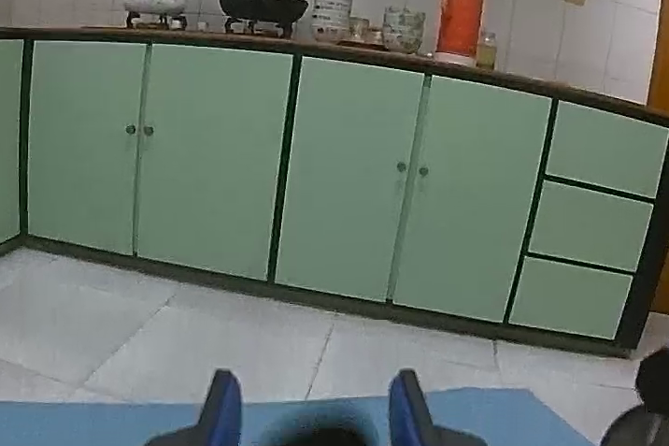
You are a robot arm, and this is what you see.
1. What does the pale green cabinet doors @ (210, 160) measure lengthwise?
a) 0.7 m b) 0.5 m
a) 0.7 m
